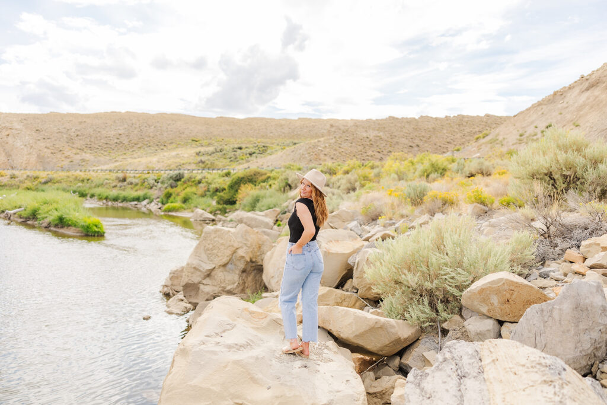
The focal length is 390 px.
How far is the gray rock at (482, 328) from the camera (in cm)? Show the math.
Opposite edges: (464, 326), (500, 326)
Real size: about 36.1 cm
Size in the image = 500 - 464 = 36 px
Distance from the camera = focal length * real size / size in the image = 390 * 36.1 / 36 = 391.1 cm
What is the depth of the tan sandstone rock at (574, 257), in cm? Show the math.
Opposite edges: (565, 252), (585, 260)
Real size: about 26.5 cm
Size in the image = sqrt((585 - 565)^2 + (260 - 252)^2) = 22 px
Distance from the camera = focal length * real size / size in the image = 390 * 26.5 / 22 = 469.8 cm
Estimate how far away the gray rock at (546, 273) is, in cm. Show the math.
Opposite edges: (540, 276), (556, 268)
Real size: about 22.7 cm
Size in the image = sqrt((556 - 540)^2 + (276 - 268)^2) = 18 px
Distance from the camera = focal length * real size / size in the image = 390 * 22.7 / 18 = 491.8 cm
